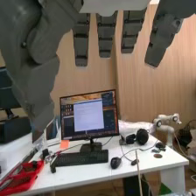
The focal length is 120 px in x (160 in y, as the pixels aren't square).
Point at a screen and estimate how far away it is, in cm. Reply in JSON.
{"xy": [89, 115], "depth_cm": 110.0}
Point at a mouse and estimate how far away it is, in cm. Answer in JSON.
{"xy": [114, 163], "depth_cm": 79.1}
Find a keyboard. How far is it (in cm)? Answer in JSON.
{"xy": [81, 158], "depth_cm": 92.5}
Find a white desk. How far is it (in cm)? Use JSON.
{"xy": [88, 175], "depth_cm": 75.7}
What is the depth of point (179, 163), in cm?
75.5
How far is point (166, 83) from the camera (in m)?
2.698
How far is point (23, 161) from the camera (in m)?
1.108
